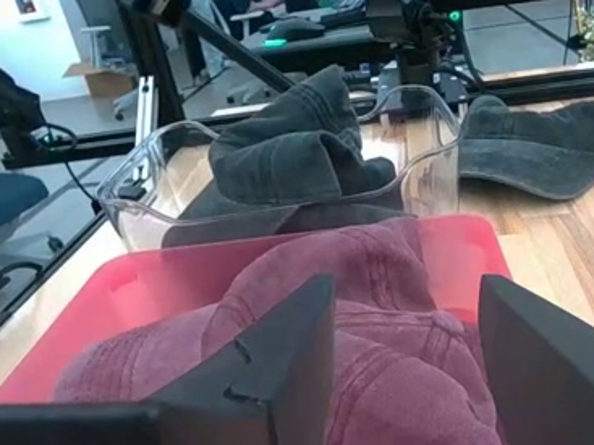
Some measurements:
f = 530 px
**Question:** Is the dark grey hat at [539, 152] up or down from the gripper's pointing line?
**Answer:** down

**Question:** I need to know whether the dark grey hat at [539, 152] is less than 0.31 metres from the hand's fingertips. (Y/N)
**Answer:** N

